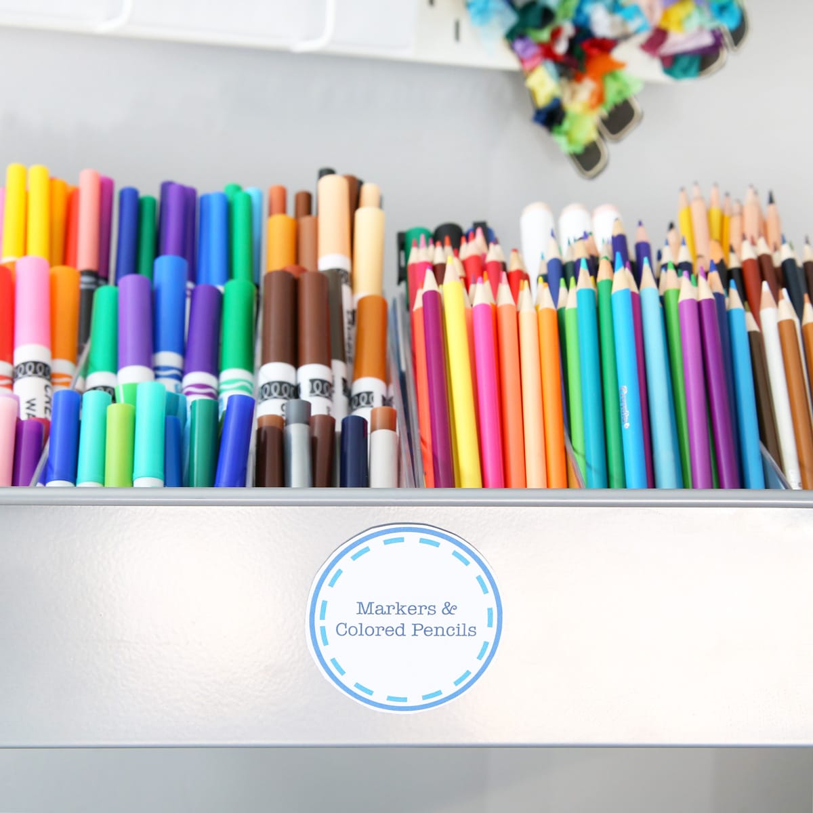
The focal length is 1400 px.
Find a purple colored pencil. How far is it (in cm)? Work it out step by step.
Position in the image: (438, 385)
Edge pixels: (429, 269), (444, 488)
Span in the image = sqrt((444 - 429)^2 + (488 - 269)^2) = 220 px
Physical span: about 7.6 cm
Distance = focal length * physical span / span in the image = 1400 * 7.6 / 220 = 48.4 cm
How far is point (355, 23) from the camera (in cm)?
65.3
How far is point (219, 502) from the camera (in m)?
0.41
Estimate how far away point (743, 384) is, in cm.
49.8
